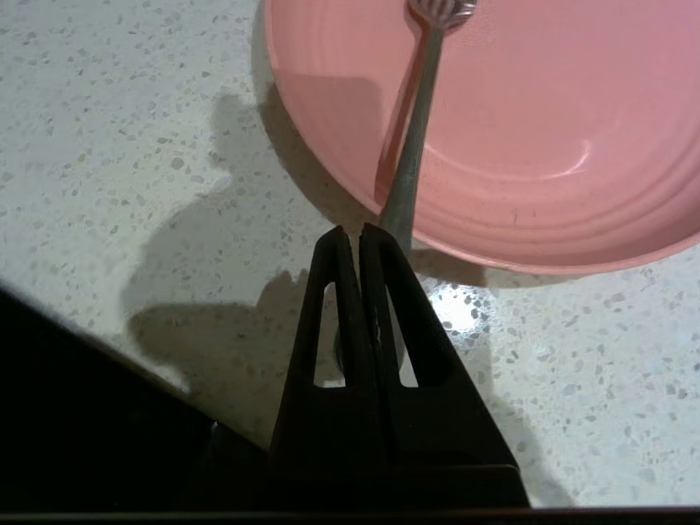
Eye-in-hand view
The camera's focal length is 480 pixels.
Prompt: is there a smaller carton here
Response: no

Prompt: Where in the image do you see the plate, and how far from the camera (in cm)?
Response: (572,146), 18.9 centimeters

